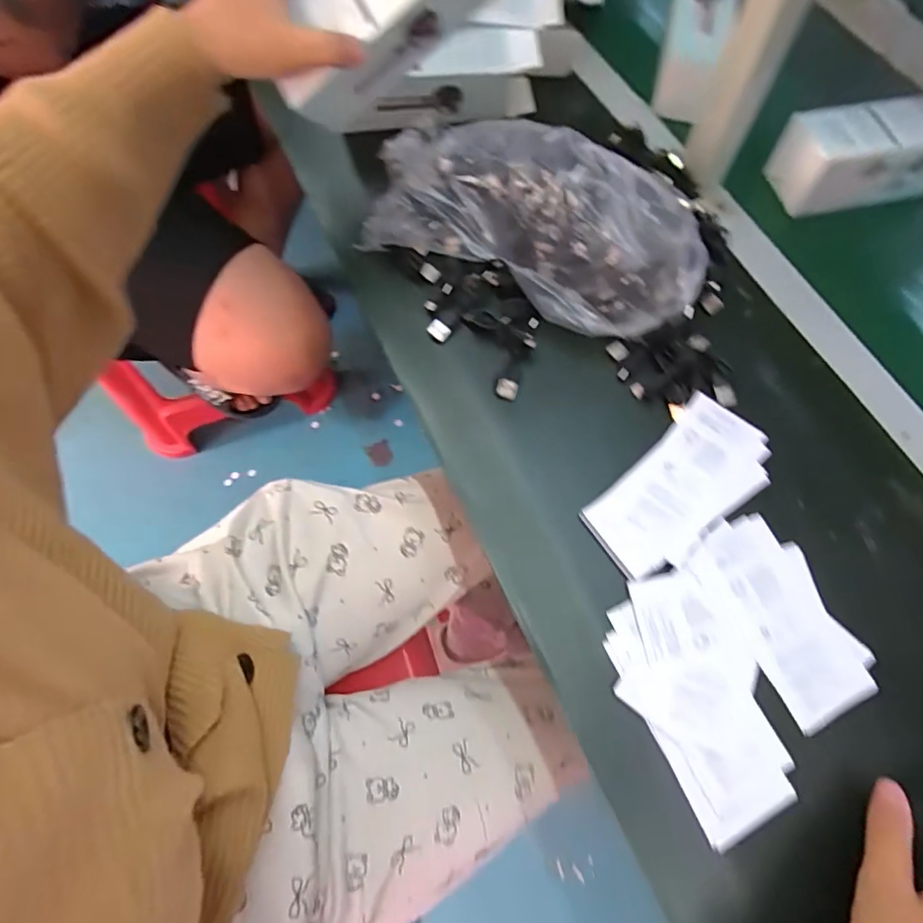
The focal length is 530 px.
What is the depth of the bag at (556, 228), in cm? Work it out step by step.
Edges: (381, 155), (705, 282)
Actual size ≈ 26.6 cm
Apparent size = √((705 − 381)² + (282 − 155)²) = 348 px
Depth = focal length × actual size ÷ apparent size = 530 × 26.6 ÷ 348 = 40.5 cm
